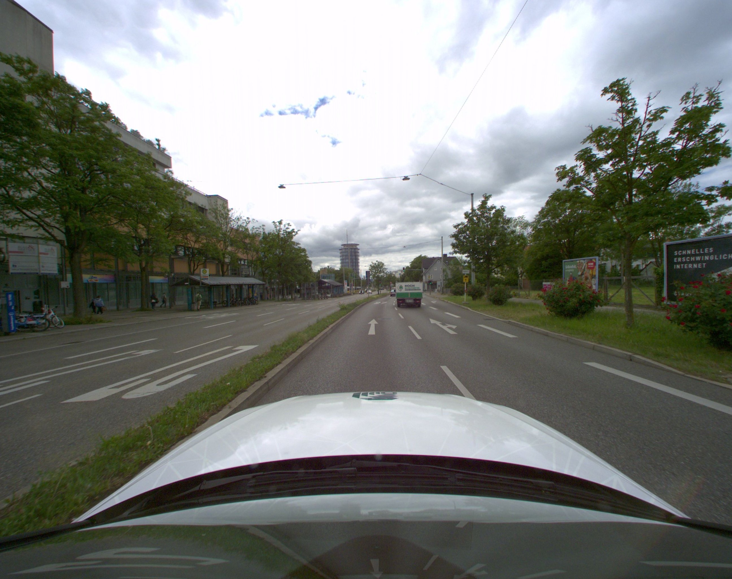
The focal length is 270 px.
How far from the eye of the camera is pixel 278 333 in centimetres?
1030

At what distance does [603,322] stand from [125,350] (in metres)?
15.5

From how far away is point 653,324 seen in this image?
793cm

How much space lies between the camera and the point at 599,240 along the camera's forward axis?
9.12m

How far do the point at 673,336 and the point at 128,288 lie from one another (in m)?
40.5

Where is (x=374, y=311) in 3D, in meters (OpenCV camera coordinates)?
(0.26, 1.62, 19.32)

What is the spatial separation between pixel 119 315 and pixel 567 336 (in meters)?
29.6

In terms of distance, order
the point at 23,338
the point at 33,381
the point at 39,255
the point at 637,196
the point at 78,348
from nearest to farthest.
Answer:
the point at 33,381
the point at 637,196
the point at 78,348
the point at 23,338
the point at 39,255

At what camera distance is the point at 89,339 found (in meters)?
11.7

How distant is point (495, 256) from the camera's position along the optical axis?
22.6m

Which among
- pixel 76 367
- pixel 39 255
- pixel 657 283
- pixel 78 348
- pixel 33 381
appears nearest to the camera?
pixel 33 381

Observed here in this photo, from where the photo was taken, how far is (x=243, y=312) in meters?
25.6

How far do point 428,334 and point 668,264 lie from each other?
1260 cm

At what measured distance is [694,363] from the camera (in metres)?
5.06

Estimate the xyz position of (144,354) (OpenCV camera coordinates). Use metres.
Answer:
(-6.41, 1.85, 7.74)

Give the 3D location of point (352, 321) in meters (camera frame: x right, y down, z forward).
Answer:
(-0.88, 1.60, 13.13)

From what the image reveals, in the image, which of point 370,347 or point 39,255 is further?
point 39,255

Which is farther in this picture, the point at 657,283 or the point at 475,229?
the point at 475,229

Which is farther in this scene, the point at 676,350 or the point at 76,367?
the point at 76,367

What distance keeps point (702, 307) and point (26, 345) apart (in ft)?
66.4

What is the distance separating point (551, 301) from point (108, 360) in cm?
1468

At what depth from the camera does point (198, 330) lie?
1285 centimetres

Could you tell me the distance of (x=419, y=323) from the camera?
1231 cm
